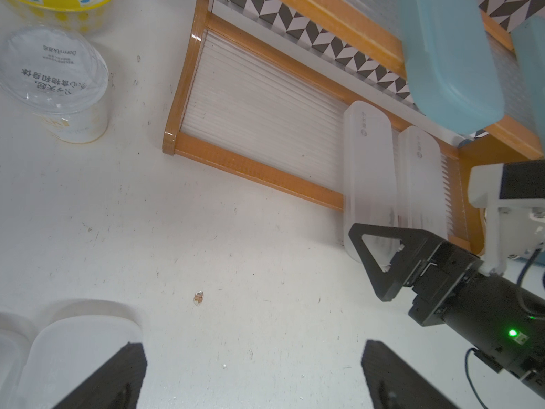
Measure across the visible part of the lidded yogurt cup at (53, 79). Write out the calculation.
Real span: about 6.5 cm
Opposite edges: (29, 107), (88, 42)
Span in pixels = sqrt((88 - 29)^2 + (107 - 42)^2) = 88 px
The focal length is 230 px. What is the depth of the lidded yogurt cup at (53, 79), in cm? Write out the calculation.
Depth = focal length * real span / span in pixels = 230 * 6.5 / 88 = 17.0 cm
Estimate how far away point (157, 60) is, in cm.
27.6
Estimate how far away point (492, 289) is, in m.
0.181
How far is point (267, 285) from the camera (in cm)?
26.6
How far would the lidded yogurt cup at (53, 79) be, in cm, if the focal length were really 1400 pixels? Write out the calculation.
Depth = focal length * real span / span in pixels = 1400 * 6.5 / 88 = 103.4 cm
